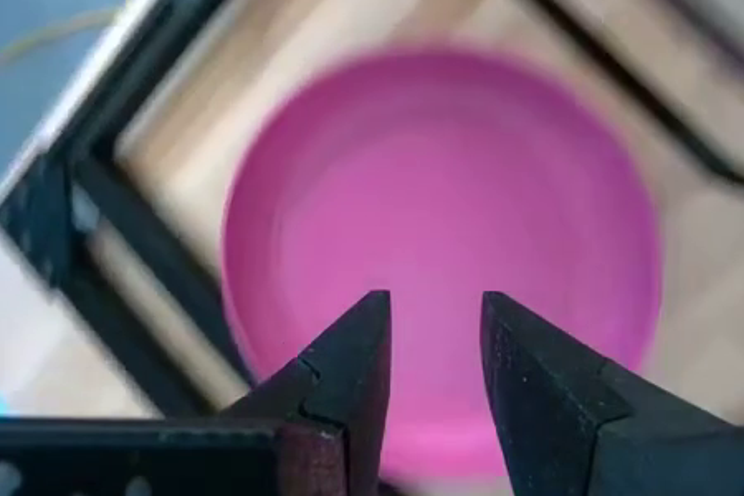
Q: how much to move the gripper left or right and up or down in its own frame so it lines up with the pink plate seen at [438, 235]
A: 0.011 meters to the right, 0.038 meters down
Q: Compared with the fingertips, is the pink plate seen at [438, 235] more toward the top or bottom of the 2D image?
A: Top
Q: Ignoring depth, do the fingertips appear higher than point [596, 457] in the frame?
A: Yes
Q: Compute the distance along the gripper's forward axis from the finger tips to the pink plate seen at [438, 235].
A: Roughly 0.141 meters
